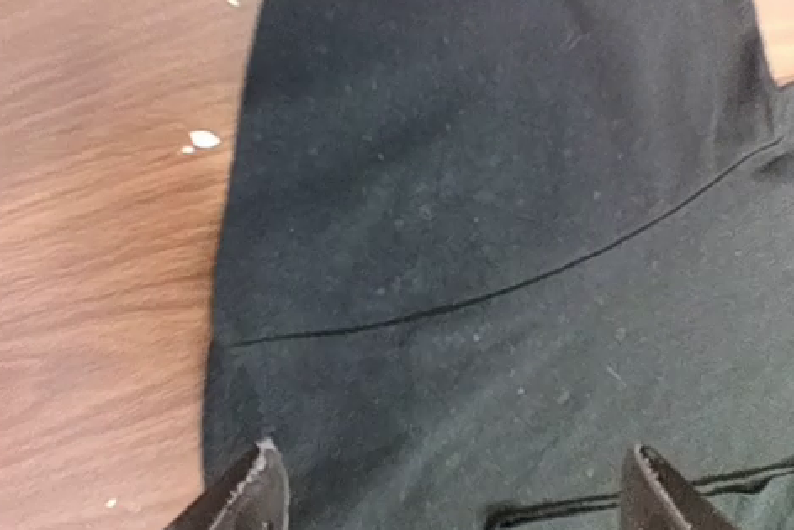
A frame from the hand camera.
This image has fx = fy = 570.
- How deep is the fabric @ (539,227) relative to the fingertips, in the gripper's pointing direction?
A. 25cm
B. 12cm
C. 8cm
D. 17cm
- B. 12cm
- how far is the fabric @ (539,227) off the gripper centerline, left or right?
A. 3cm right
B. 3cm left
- A. 3cm right
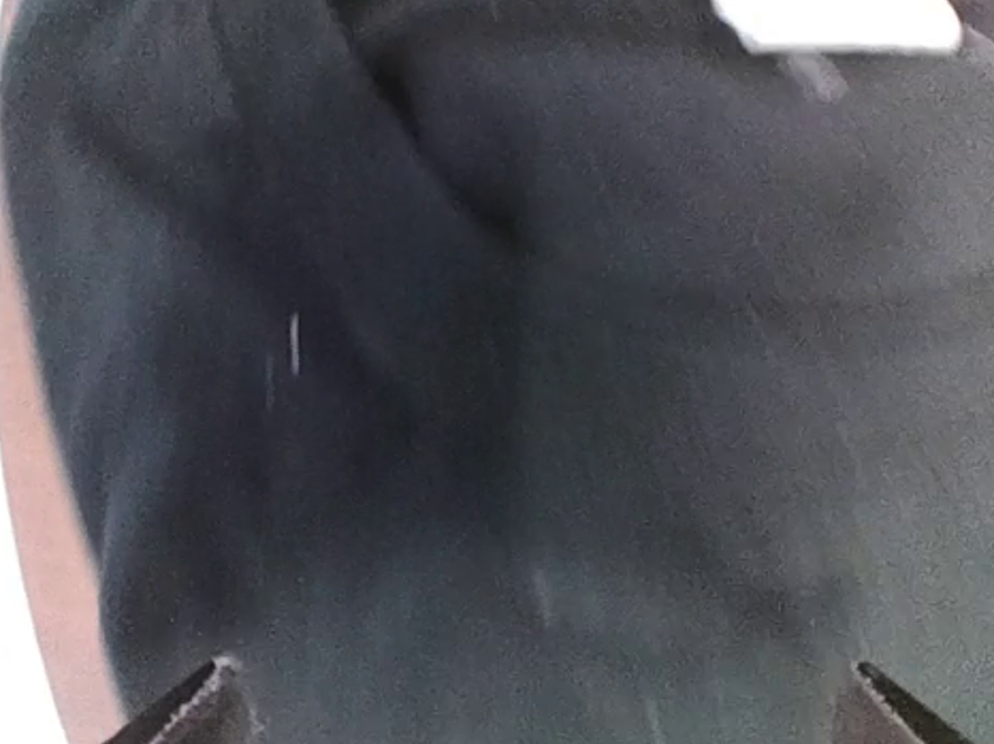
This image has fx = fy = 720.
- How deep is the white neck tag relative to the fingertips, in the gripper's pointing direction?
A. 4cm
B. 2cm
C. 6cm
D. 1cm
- C. 6cm
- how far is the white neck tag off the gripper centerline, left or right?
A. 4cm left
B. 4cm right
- B. 4cm right
